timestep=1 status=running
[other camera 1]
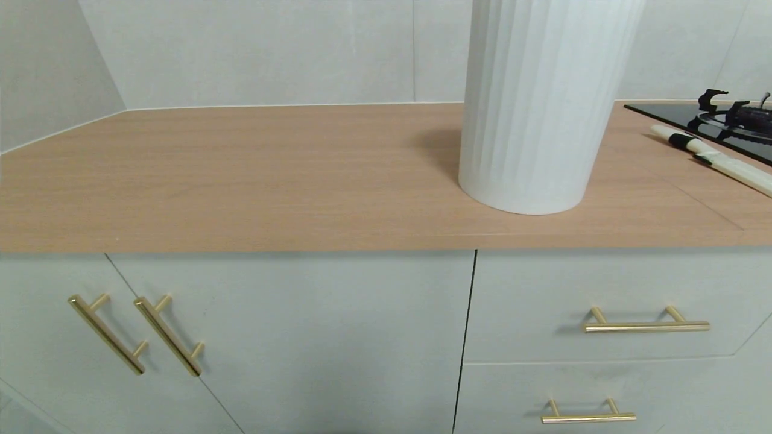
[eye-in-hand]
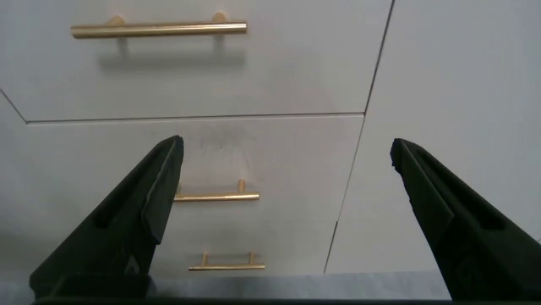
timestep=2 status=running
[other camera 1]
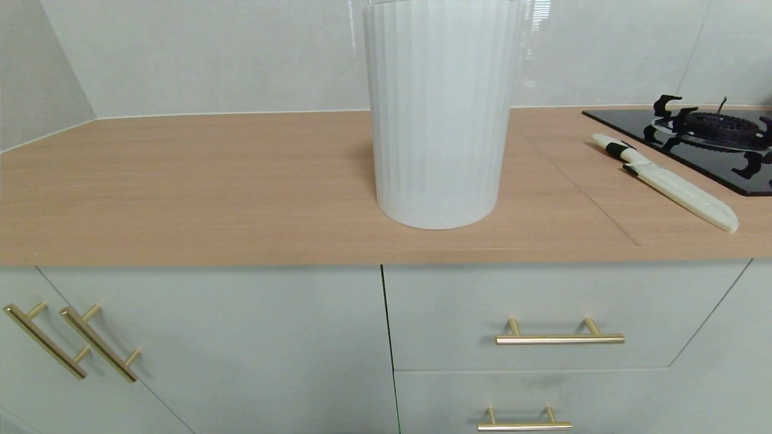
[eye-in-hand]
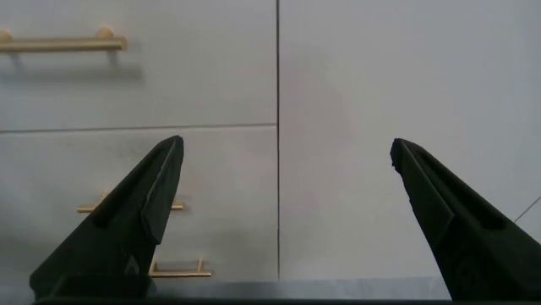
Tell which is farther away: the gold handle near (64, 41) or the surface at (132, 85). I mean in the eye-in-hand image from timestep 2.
That's the surface at (132, 85).
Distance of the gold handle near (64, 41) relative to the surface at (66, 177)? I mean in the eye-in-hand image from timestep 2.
Just about 21.4 cm.
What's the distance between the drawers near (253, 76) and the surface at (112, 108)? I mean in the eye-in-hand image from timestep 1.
I get 15.6 cm.
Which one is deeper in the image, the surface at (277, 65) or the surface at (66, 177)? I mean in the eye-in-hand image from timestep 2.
Looks like the surface at (66, 177).
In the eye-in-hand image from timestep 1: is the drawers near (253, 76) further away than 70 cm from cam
No.
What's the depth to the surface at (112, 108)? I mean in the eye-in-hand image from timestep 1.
29.7 cm or so.
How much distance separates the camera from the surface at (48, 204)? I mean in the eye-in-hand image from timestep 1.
42.1 cm, roughly.
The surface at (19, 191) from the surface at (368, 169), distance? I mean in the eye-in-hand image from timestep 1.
It's about 50.3 cm.
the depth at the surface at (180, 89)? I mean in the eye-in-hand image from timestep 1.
That's 28.5 cm.
